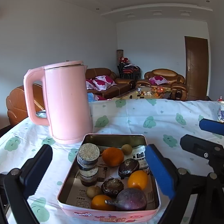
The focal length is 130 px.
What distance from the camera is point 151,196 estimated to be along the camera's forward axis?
0.594ft

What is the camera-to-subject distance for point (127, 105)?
49.5 cm

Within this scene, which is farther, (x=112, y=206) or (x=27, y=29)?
(x=27, y=29)

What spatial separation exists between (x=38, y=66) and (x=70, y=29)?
1.331 meters

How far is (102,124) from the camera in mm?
448

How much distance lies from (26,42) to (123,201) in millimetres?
2725

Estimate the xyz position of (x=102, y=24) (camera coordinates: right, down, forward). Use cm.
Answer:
(-24.7, -297.8, 350.4)

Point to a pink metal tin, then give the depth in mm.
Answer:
(81,213), 131 mm

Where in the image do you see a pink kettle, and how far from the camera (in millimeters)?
(67, 102), 312 millimeters

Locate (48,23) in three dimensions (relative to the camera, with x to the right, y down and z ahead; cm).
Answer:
(-135.2, -199.3, 197.4)

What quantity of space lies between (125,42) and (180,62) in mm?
2198

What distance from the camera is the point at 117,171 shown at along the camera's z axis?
0.809ft

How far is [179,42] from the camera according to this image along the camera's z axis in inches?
131.72

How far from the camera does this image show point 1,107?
156.4cm

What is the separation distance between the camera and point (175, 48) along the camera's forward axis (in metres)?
3.505

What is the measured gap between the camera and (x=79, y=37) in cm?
283.5

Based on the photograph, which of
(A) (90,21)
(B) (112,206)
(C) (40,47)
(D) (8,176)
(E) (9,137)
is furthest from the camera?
(A) (90,21)

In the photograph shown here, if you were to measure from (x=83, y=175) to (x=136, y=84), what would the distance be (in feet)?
11.871

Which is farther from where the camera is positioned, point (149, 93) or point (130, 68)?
point (130, 68)
